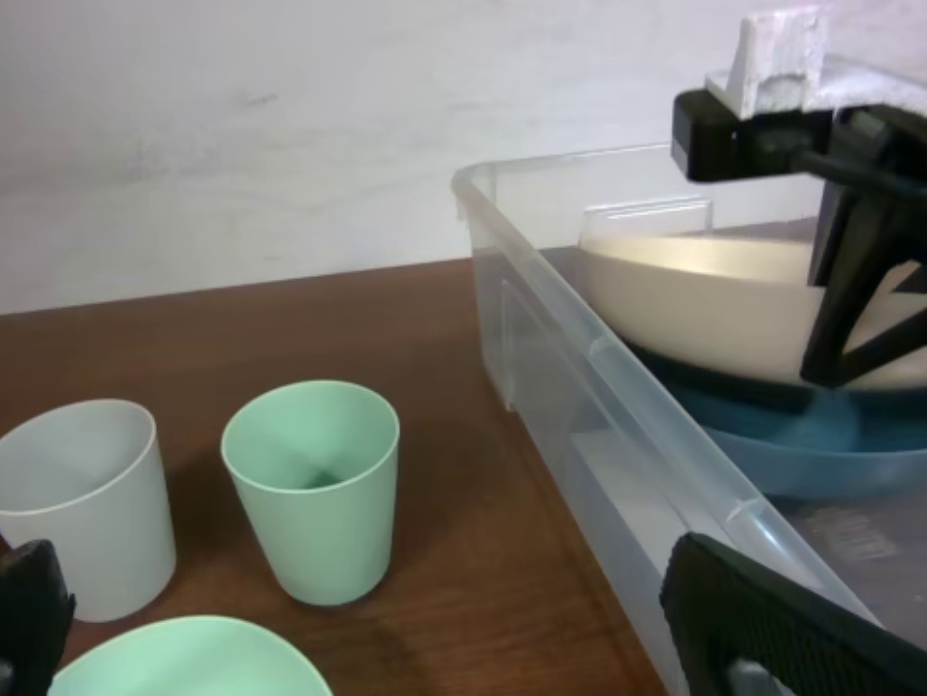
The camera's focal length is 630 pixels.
Question: To drag the mint-green cup seen at (313, 435) away from the white cup seen at (68, 480), should I pull it rightward in the picture?
Answer: yes

Question: Moving leftward in the image from the white cup seen at (68, 480), is the gripper heading toward or away from the mint-green cup seen at (313, 435)?
Answer: away from

